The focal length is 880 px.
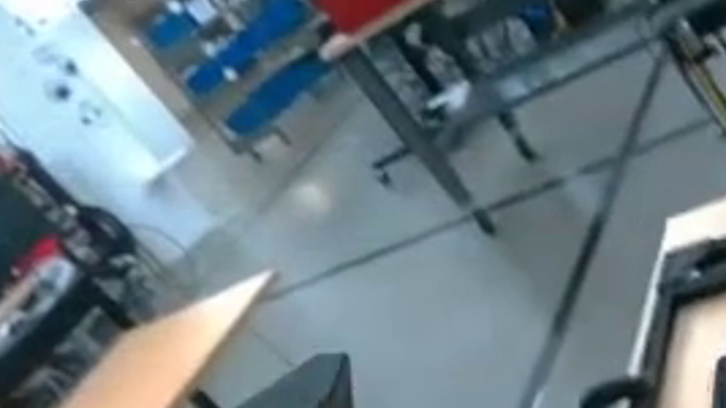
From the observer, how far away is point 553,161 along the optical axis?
3.663 meters

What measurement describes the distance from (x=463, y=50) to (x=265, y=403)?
152.53 inches

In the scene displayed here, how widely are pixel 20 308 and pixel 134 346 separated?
1.896ft

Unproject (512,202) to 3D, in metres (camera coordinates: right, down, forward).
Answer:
(0.625, -0.004, 3.612)

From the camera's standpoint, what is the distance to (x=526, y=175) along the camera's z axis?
3.756 m

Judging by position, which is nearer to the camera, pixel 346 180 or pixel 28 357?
pixel 28 357

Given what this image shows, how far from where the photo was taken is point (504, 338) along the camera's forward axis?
2.791 metres

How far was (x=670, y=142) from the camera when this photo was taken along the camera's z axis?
312.1 centimetres

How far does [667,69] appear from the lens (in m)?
3.693

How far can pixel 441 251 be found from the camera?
3.682 m

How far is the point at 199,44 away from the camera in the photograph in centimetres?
588.6

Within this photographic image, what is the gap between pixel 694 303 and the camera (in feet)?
2.861

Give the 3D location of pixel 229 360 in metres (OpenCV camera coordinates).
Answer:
(-0.555, 0.667, 3.804)

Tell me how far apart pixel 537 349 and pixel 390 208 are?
1999 mm

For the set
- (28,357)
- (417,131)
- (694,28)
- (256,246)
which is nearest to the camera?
(694,28)

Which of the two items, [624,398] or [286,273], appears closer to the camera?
[624,398]

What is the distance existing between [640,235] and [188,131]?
3909mm

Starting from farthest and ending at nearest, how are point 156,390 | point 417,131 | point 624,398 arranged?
1. point 417,131
2. point 156,390
3. point 624,398

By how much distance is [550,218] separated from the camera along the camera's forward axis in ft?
10.716

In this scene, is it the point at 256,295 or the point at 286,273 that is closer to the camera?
the point at 256,295

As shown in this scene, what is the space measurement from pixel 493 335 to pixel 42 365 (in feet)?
4.733

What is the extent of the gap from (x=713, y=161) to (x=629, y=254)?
44.8cm

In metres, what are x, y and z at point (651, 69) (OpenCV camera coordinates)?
(1.268, -0.591, 3.778)
